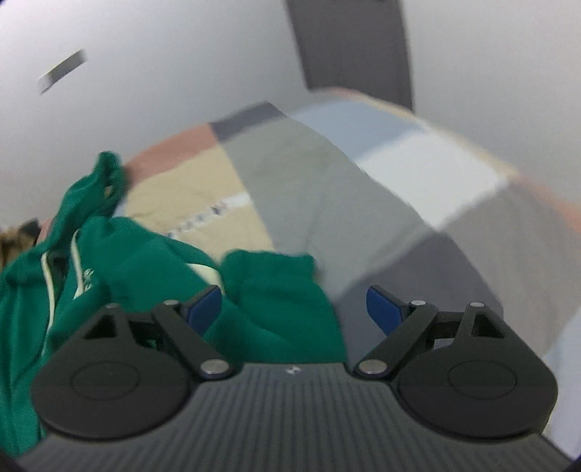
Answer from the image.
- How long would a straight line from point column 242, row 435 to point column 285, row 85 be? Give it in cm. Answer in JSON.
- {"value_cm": 170.9}
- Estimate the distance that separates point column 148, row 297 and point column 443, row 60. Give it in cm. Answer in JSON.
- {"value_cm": 102.7}
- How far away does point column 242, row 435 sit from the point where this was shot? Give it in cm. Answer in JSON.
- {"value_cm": 3.7}
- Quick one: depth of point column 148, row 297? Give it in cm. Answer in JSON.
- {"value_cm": 21.8}
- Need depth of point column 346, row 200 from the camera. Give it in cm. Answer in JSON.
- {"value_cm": 31.3}
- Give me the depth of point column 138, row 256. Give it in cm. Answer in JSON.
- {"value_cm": 24.6}
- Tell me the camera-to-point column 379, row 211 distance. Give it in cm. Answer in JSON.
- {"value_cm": 29.0}
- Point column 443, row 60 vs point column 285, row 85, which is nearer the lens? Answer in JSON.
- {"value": "point column 443, row 60"}
